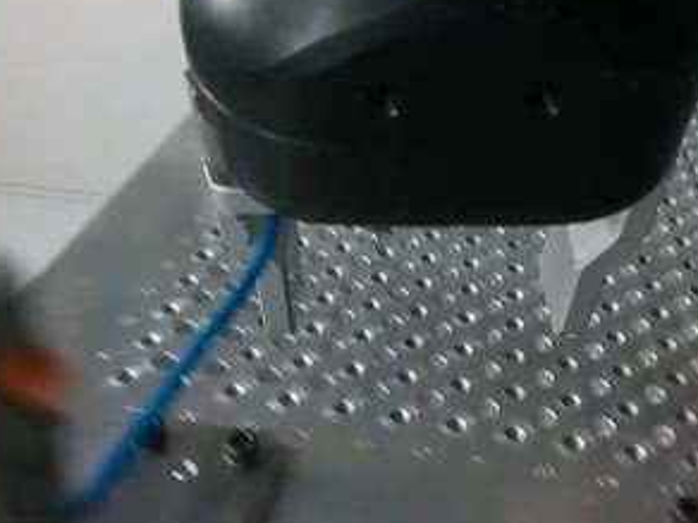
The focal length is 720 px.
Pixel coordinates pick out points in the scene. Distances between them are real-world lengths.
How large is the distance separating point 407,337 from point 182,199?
0.15 meters

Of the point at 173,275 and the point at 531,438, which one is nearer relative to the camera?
the point at 531,438

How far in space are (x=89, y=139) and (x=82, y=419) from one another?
1411 mm

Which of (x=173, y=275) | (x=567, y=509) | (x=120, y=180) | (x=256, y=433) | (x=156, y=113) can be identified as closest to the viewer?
(x=567, y=509)

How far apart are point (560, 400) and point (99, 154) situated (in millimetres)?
1463

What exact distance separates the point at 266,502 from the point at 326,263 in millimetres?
130

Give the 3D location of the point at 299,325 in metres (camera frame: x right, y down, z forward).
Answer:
(-0.020, 0.026, 0.293)

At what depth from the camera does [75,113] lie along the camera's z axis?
1.52m

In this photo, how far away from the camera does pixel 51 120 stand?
1.54 meters

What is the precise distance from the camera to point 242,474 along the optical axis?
22.8 centimetres

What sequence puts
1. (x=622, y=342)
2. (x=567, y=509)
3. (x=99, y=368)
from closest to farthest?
(x=567, y=509)
(x=99, y=368)
(x=622, y=342)

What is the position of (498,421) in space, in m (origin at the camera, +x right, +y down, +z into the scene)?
(0.052, 0.056, 0.253)

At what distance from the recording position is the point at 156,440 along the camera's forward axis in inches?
9.31

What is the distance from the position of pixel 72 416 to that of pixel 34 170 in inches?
59.82

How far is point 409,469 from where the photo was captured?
23.5 centimetres

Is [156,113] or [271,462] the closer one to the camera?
[271,462]

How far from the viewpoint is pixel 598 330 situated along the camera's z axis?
11.59 inches

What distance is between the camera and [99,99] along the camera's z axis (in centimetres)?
148.6

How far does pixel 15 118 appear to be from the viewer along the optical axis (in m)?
1.55

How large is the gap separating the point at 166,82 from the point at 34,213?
438 millimetres

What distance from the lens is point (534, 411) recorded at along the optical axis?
0.26m

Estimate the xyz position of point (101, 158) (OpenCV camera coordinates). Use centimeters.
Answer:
(-52.7, -21.9, 157.2)

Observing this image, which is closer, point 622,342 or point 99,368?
point 99,368
